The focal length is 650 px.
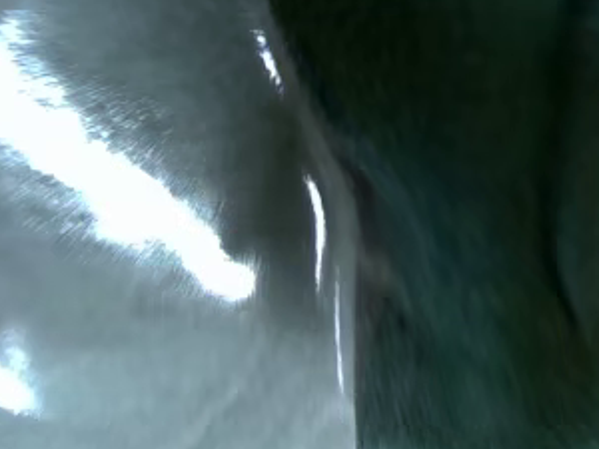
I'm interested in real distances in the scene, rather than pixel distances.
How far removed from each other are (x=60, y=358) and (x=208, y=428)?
1.21 inches

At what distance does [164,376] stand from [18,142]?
0.161 feet

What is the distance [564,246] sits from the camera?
9.7 centimetres

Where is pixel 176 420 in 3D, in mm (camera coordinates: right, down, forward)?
(-24, 39, 135)

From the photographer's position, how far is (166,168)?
0.104m

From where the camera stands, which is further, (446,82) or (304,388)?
(304,388)

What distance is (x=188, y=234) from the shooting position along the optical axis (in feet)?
0.360

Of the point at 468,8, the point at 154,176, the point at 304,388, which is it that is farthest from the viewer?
the point at 304,388

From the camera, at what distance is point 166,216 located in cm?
10.8

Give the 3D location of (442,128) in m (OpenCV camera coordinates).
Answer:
(0.020, -0.014, 0.091)

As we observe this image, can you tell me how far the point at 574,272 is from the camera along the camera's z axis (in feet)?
0.324

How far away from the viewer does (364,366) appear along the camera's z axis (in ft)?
0.376

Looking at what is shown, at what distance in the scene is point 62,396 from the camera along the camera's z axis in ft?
0.442

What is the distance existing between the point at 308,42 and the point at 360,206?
2.5 centimetres

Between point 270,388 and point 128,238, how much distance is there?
3.9 centimetres

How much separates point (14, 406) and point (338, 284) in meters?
0.072

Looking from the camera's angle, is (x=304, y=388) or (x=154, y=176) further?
(x=304, y=388)

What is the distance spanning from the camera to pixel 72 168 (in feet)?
0.348

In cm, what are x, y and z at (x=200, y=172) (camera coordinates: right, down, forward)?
(-1.4, -0.8, 10.3)

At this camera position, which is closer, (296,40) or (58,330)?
(296,40)

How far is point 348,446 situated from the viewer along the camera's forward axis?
133 millimetres

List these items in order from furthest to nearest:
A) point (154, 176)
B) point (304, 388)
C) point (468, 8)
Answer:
point (304, 388)
point (154, 176)
point (468, 8)

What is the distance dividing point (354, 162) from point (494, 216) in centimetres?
2.2
